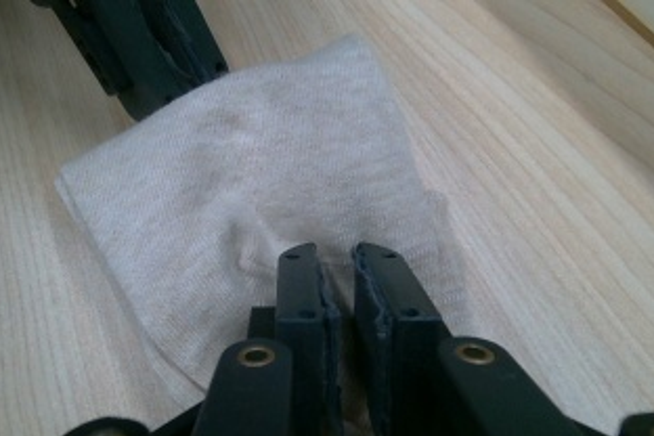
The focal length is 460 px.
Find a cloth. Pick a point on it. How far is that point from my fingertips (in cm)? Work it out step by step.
Where the fingertips would meet: at (332, 277), depth ~ 11.2 cm
Cloth: at (265, 166), depth ~ 10.0 cm
Forward = object depth - fingertip depth = 10.0 - 11.2 = -1.2 cm
Right of the fingertips ~ -1.6 cm
Down from the fingertips ~ -2.5 cm
Distance = sqrt(forward**2 + right**2 + down**2) = sqrt((-1.2)**2 + (-1.6)**2 + (-2.5)**2) = 3.2 cm
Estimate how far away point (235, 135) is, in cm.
10.1
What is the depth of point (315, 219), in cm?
9.8
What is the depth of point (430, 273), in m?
0.098
